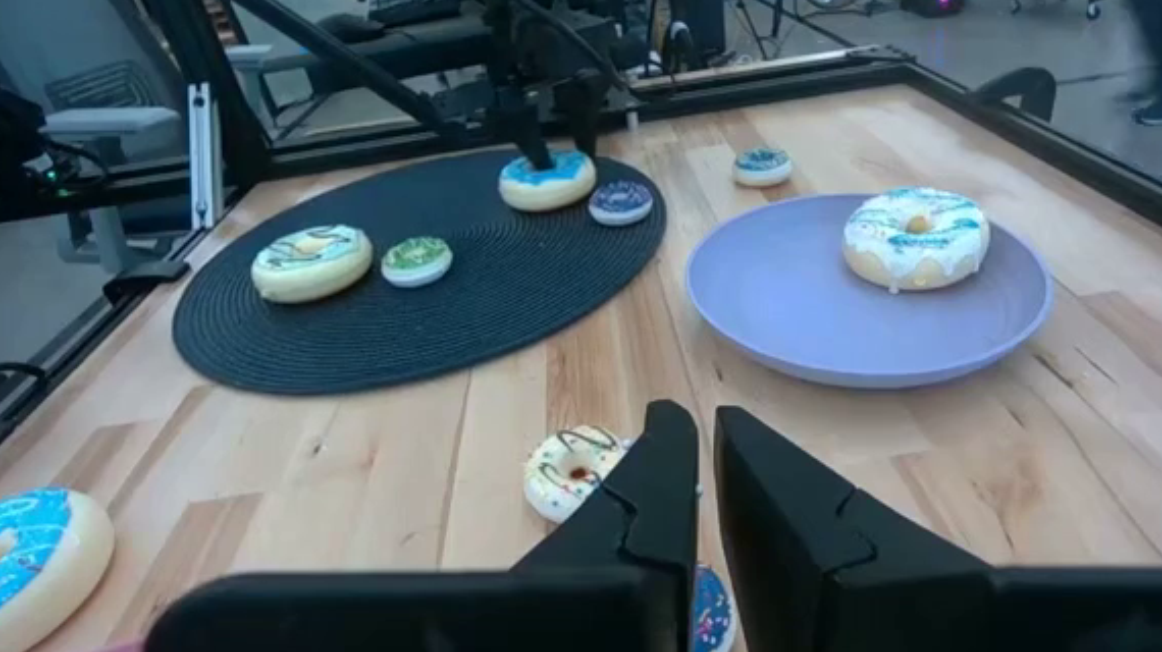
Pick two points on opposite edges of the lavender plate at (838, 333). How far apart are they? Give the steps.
Actual span ≈ 18.6 cm
Edge pixels: (692, 256), (1035, 332)
Span in the image = √((1035 - 692)² + (332 - 256)²) = 351 px
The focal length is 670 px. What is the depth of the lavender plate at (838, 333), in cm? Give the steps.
Depth = focal length · actual span / span in the image = 670 · 18.6 / 351 = 35.5 cm
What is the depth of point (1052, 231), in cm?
43.6
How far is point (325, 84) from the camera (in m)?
0.845
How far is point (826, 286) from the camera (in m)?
0.401
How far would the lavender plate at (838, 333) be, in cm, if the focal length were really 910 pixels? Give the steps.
Depth = focal length · actual span / span in the image = 910 · 18.6 / 351 = 48.2 cm
